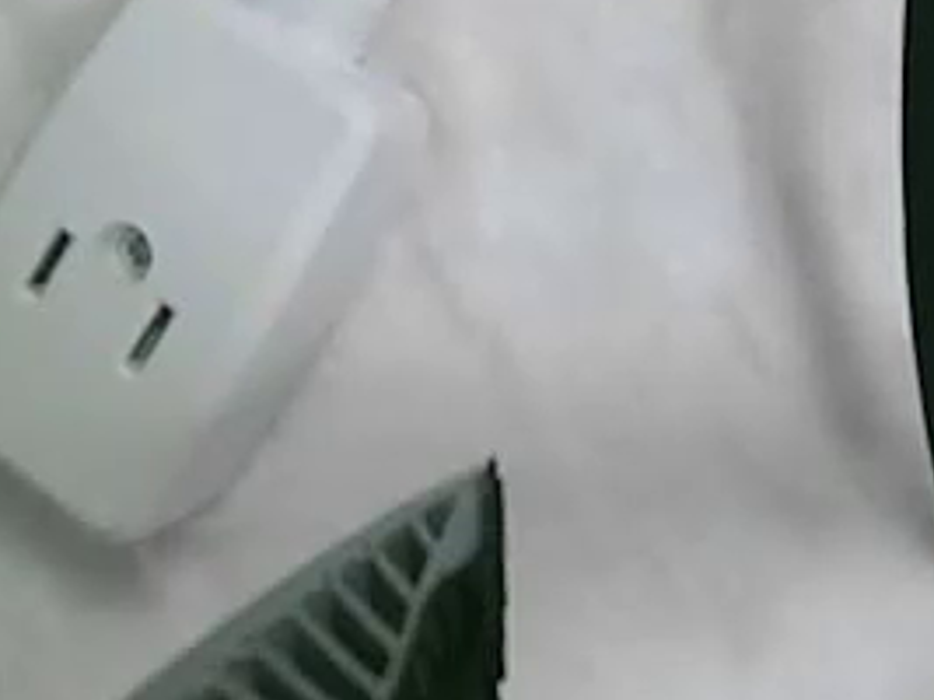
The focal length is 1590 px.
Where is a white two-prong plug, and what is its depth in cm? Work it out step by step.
Pixel: (162, 264)
Opposite edges: (36, 134), (331, 321)
Span in pixels = √((331 - 36)² + (321 - 134)²) = 349 px
Physical span ≈ 2.8 cm
Depth = focal length · physical span / span in pixels = 1590 · 2.8 / 349 = 12.8 cm
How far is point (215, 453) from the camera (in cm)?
13.2
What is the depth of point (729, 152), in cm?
13.6
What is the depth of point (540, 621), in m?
0.14
